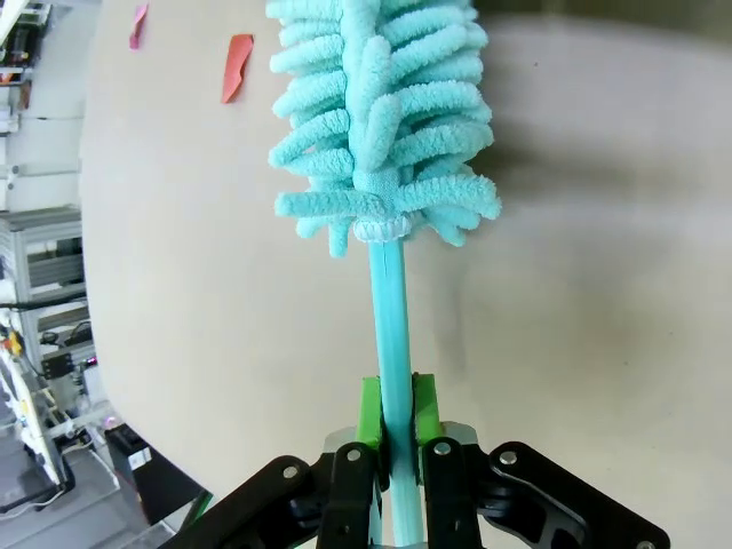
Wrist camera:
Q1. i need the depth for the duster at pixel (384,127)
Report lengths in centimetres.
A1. 10.3 centimetres

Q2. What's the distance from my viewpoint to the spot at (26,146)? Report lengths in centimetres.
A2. 213.7 centimetres

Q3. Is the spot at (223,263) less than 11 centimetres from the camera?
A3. No

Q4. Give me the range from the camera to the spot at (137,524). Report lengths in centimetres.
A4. 295.6 centimetres

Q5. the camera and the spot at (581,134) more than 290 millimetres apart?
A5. No

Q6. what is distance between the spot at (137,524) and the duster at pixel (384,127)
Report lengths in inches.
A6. 167.4 inches

